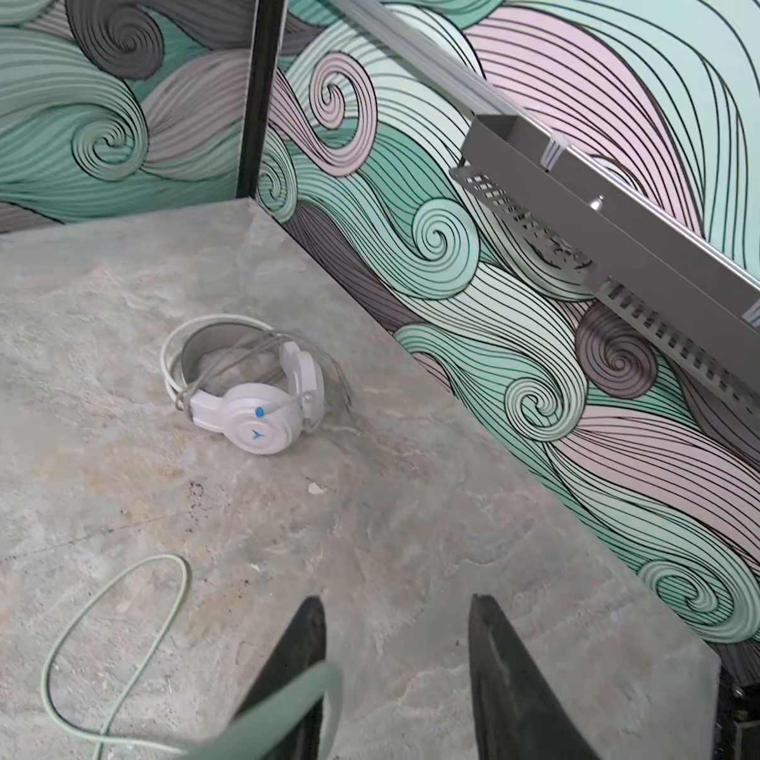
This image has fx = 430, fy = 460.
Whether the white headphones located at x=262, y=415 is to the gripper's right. No
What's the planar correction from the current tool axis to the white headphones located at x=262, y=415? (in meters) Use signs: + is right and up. -0.149, -0.174
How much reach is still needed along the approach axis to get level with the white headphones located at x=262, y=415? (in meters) 0.359
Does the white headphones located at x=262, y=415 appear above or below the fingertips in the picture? Above
